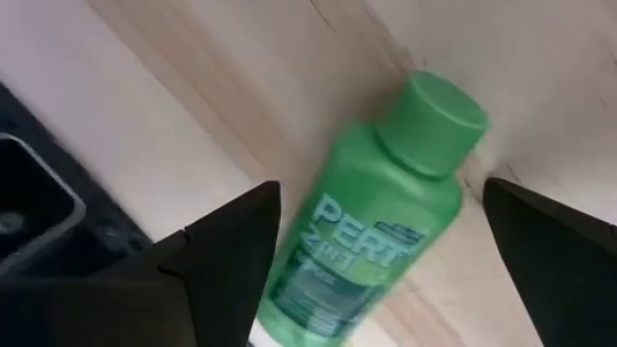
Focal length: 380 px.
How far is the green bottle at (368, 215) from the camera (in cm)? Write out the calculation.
Real size ≈ 3.1 cm
Endpoints: (322, 173), (416, 258)
Size in pixels = √((416 − 322)² + (258 − 173)²) = 127 px
Distance = focal length × real size / size in pixels = 380 × 3.1 / 127 = 9.3 cm
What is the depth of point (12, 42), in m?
0.120
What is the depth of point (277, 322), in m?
0.107
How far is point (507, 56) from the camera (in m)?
0.081
